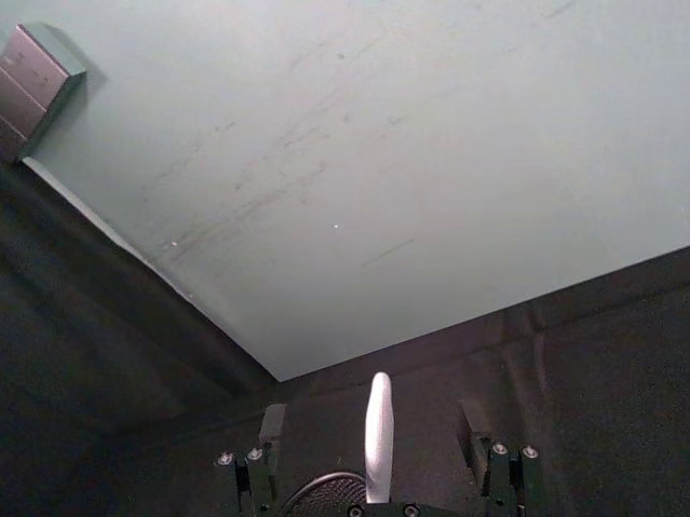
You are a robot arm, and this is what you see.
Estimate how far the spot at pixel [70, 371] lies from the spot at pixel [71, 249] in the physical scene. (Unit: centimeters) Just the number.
24.0
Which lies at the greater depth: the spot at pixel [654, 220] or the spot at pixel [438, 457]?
spot at pixel [654, 220]
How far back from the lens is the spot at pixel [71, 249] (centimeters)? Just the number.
82.6
